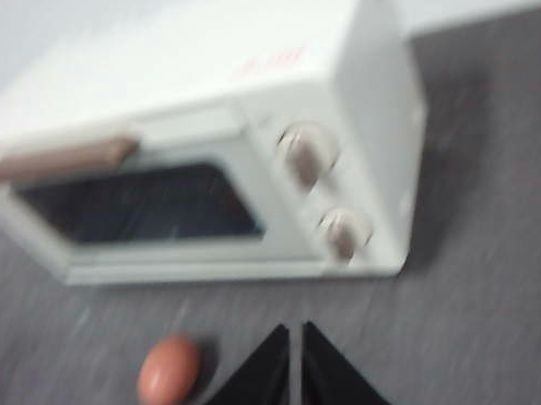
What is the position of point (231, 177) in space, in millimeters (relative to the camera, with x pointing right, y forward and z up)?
(-27, 345, 17)

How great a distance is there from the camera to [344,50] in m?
0.280

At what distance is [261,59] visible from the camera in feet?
0.978

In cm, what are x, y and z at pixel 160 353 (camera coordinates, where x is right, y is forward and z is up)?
(-8.7, 38.8, -11.9)

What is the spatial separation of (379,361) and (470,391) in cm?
6.3

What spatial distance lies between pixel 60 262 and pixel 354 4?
388mm

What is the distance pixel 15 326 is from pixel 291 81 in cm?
44.4

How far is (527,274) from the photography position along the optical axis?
0.348 metres

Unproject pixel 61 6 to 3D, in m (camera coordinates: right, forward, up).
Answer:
(-0.319, 0.785, 0.301)

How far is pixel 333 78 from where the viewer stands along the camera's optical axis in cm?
26.4

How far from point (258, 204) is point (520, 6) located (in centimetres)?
48.0

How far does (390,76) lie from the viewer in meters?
0.369

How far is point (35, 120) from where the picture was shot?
1.234 feet

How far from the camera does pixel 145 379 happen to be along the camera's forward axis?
1.238 ft

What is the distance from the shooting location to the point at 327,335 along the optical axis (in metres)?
0.377

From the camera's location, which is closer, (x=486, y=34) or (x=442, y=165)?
(x=442, y=165)

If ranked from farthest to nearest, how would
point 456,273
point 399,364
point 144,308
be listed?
point 144,308
point 456,273
point 399,364

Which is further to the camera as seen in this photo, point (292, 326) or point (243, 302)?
point (243, 302)

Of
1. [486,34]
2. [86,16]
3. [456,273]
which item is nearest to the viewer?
[456,273]

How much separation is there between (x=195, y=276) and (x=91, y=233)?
103 mm

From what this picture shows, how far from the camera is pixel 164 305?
47.7cm

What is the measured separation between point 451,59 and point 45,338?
547 millimetres
